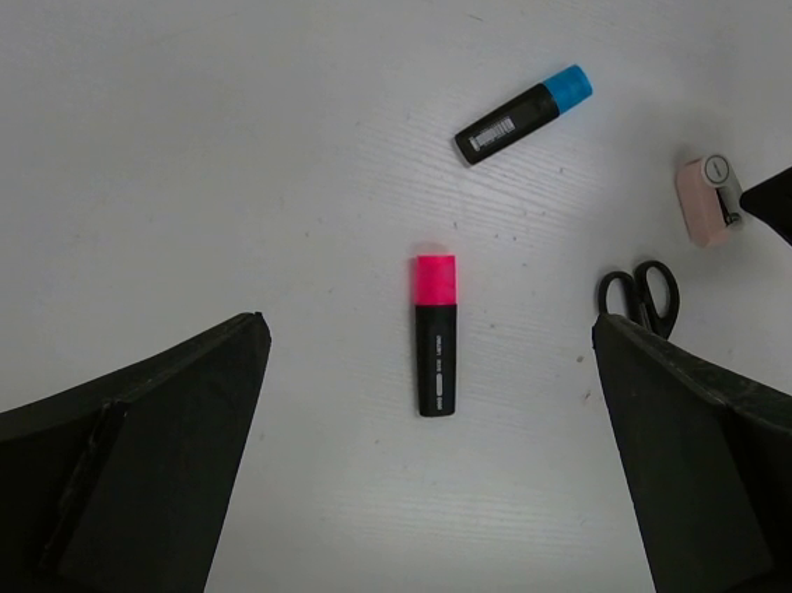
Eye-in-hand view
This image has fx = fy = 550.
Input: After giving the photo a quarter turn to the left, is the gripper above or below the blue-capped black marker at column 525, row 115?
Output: Below
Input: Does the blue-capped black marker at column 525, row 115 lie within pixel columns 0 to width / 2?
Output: No
